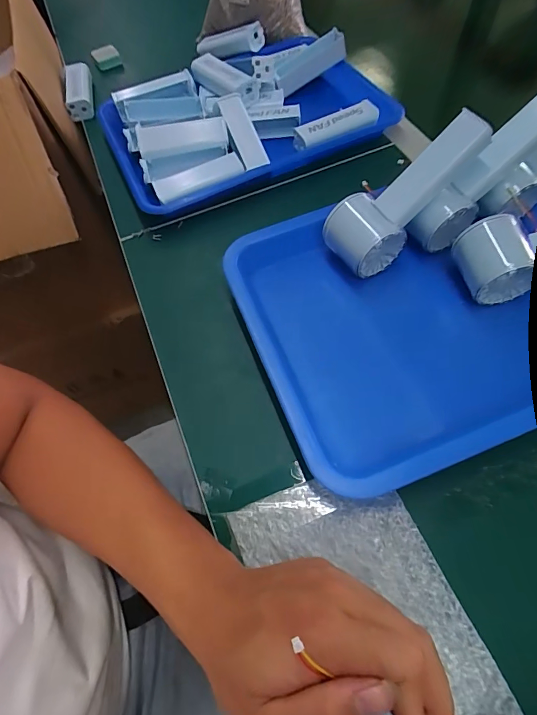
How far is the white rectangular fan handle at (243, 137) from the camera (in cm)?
46.7
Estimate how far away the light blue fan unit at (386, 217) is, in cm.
34.3
